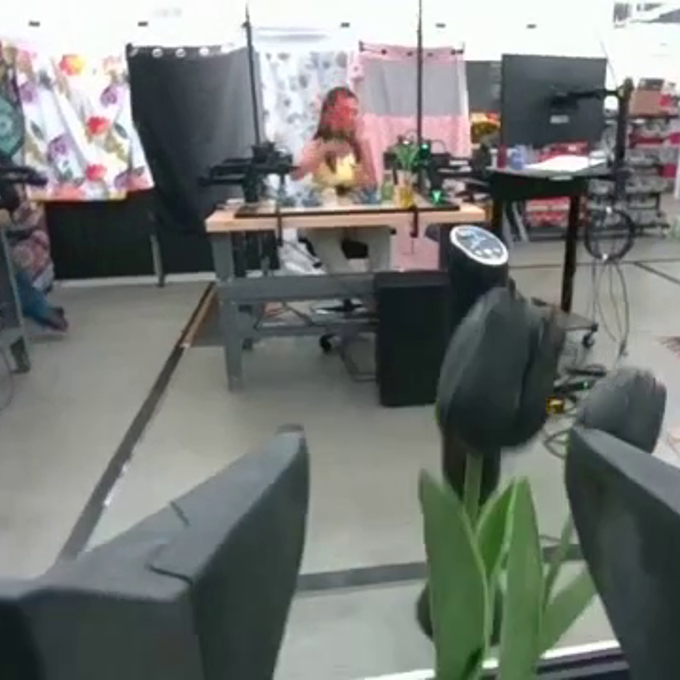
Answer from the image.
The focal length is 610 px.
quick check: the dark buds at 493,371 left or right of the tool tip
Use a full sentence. To bring the tool in line with the dark buds at 493,371, nudge it right.
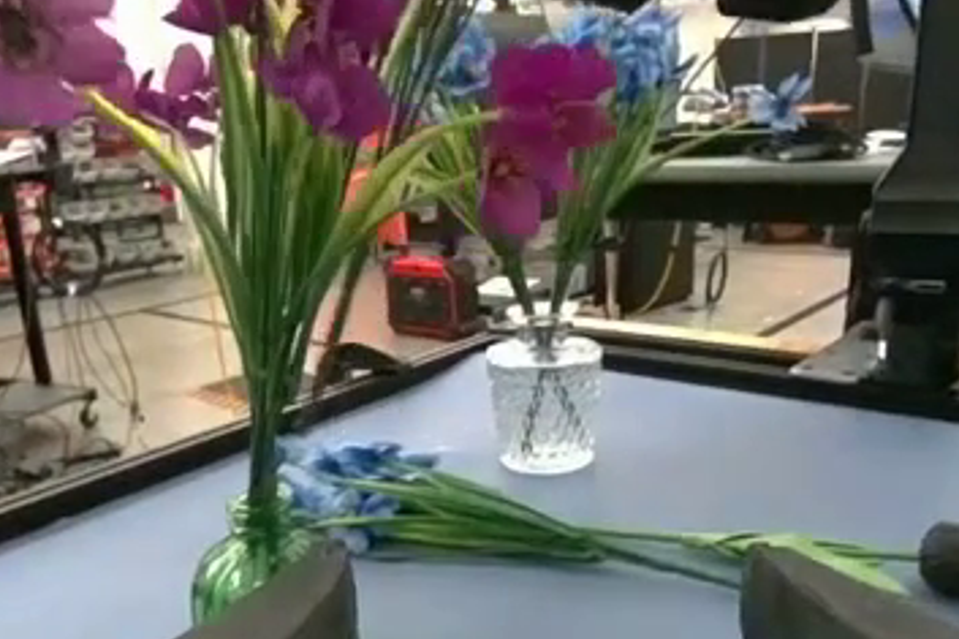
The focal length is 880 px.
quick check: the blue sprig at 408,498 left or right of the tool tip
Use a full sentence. To bring the tool in line with the blue sprig at 408,498, nudge it left.
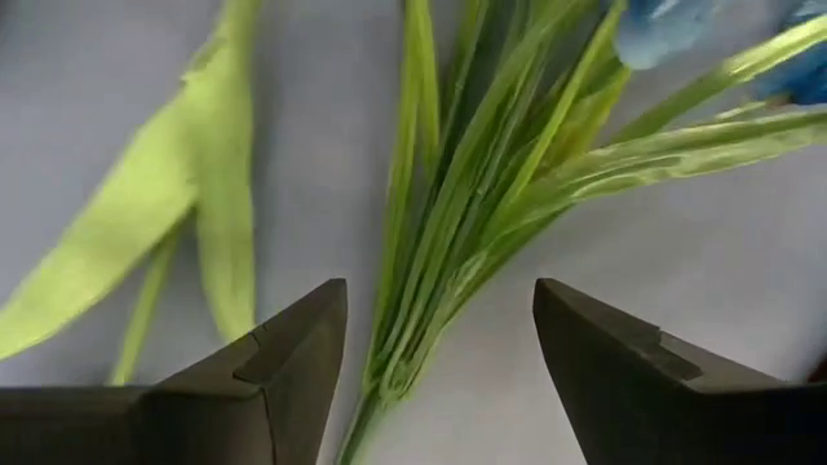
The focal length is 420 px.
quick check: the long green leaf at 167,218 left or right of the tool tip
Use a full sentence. To bring the tool in line with the long green leaf at 167,218, nudge it left.
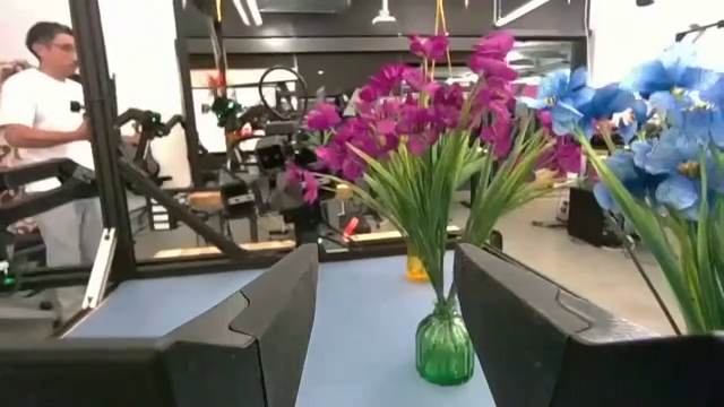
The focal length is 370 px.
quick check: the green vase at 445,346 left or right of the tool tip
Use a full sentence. To bring the tool in line with the green vase at 445,346, nudge it right.
